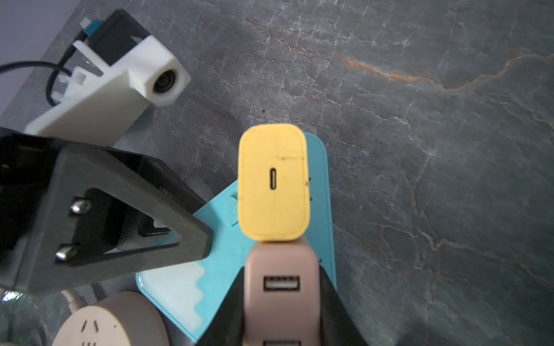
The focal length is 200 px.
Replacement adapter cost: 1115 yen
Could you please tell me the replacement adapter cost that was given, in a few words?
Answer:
1115 yen
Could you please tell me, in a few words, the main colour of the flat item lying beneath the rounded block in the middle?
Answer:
Light teal
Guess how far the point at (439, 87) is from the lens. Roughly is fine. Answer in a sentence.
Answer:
From the viewpoint of this photo, the point at (439, 87) is 13 centimetres away.
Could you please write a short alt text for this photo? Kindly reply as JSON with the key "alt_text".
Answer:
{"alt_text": "Close view of two rounded, slotted blocks above a flat item on a dark veined surface, with black gripper parts nearby"}
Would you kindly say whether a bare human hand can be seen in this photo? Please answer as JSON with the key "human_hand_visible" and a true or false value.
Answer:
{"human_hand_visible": false}
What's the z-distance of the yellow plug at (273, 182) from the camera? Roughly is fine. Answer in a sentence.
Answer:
The photo places the yellow plug at (273, 182) at a depth of 7 centimetres.
